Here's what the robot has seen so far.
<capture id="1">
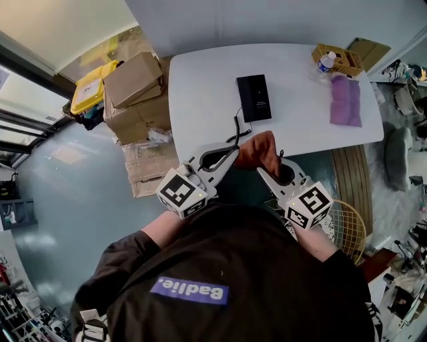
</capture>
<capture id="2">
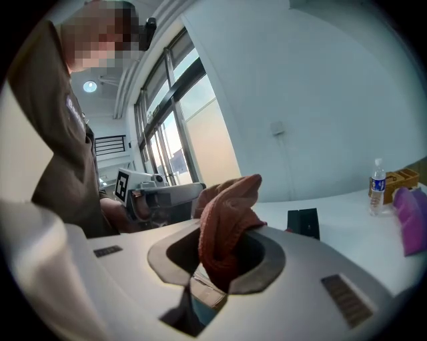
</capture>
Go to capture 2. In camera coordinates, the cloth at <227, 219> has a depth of 0.08 metres.
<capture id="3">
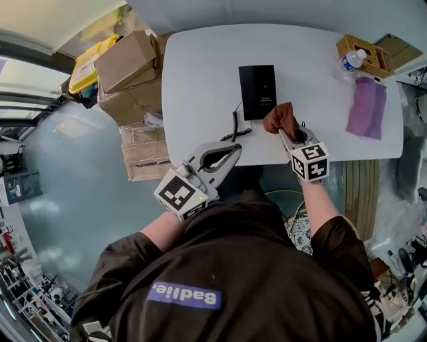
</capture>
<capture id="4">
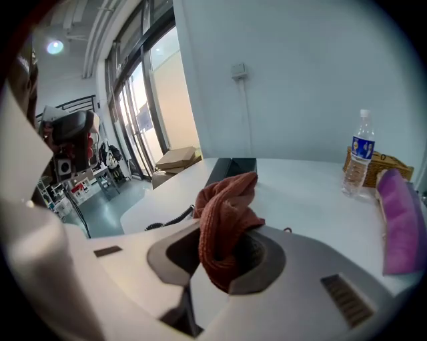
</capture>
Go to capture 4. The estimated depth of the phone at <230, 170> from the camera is 0.27 metres.
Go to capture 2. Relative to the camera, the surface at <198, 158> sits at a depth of 1.51 metres.
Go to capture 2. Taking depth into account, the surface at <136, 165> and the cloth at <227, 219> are 3.82 metres apart.
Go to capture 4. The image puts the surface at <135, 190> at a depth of 2.03 metres.
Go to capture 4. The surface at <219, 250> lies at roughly 0.08 metres from the camera.
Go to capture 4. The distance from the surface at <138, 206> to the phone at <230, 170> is 0.38 metres.
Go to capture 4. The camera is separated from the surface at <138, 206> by 0.33 metres.
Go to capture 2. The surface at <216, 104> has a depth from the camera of 1.17 metres.
